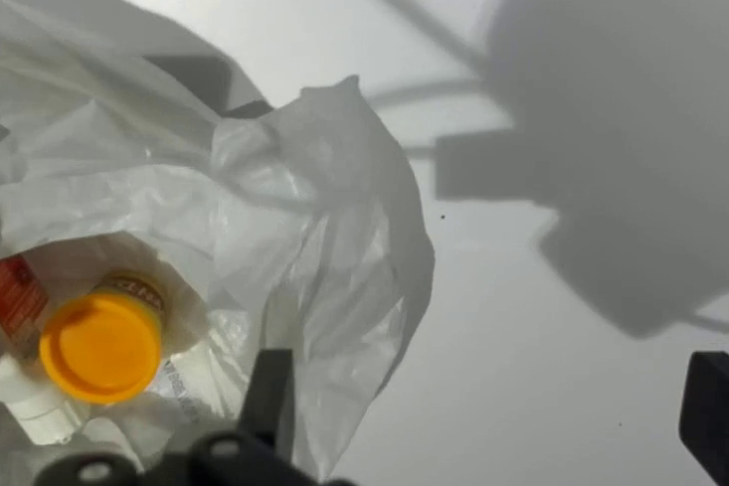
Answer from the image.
Prompt: What's the distance from my viewpoint to the white cap seen at (42, 405)? Give it in m.
Response: Approximately 0.336 m

Prompt: How wide must the gripper open to fit around the little orange-lidded tub seen at (102, 343)? Give it in m.
Response: Approximately 0.059 m

Prompt: Say which is more distant from the camera: the round white table seen at (530, 391) or the red label seen at (11, 294).
Response: The round white table

Prompt: What depth would a depth sensor at the camera report for the little orange-lidded tub seen at (102, 343)? Give it in m.
Response: Approximately 0.317 m

Prompt: How far off is the round white table seen at (530, 391) from the little orange-lidded tub seen at (102, 343)? Give it in m.
Response: Approximately 0.237 m

